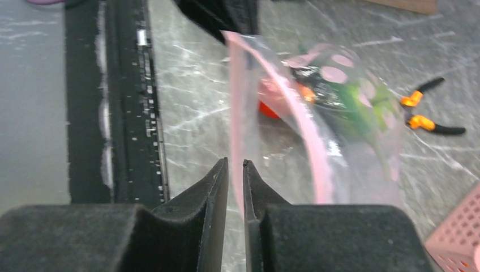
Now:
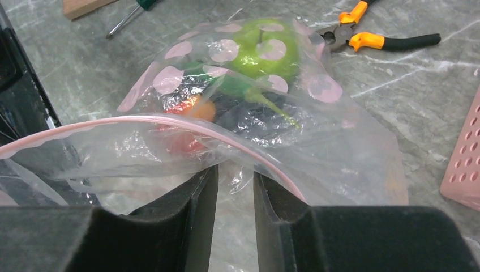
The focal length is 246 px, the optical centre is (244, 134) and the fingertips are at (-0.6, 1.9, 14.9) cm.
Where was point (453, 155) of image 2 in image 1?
[441, 224]
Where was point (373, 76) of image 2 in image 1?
[412, 147]
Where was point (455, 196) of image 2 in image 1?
[434, 250]
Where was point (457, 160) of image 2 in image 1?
[444, 228]
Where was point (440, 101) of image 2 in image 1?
[445, 187]
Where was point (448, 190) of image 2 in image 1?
[432, 245]
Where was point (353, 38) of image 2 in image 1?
[413, 118]
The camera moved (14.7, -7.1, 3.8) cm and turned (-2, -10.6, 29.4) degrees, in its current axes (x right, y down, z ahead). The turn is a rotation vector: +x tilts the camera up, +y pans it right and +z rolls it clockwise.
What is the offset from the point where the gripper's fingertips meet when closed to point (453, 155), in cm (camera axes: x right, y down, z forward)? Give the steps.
Match in image 1: (441, 224)
Lens distortion: small
With the camera's turn undone = (441, 224) rotated by (2, 10.6, -29.4) degrees = (550, 90)
Shift in x = 550 - 453 = 97 px
Pixels from centre = 550 - 244 = 306 px
Depth = (focal length × move right - pixels from centre × move ahead) / shift = (246 × 14.7 - 306 × 3.8) / 97 = (3616.2 - 1162.8) / 97 = 2453.4 / 97 = 25.3 cm
Right of the camera ≈ 21.7 cm
Down from the camera ≈ 2.2 cm
From the fingertips = (right, down, depth) - fingertips = (21.7, 2.2, 25.3) - (-0.6, 1.9, 14.9) = (22.3, 0.3, 10.4) cm
Would closing now pinch that exact spot? no
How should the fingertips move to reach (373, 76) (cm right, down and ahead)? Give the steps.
Match in image 1: (412, 147)
Lens distortion: small
With the camera's turn undone = (412, 147) rotated by (2, 10.6, -29.4) degrees = (467, 29)
Shift in x = 467 - 373 = 94 px
Pixels from centre = 467 - 244 = 223 px
Depth = (focal length × move right - pixels from centre × move ahead) / shift = (246 × 14.7 - 223 × 3.8) / 94 = (3616.2 - 847.4) / 94 = 2768.8 / 94 = 29.5 cm
Right of the camera ≈ 15.6 cm
Down from the camera ≈ -7.1 cm
From the fingertips = (right, down, depth) - fingertips = (15.6, -7.1, 29.5) - (-0.6, 1.9, 14.9) = (16.2, -9.0, 14.6) cm
Would closing now pinch that exact spot? no
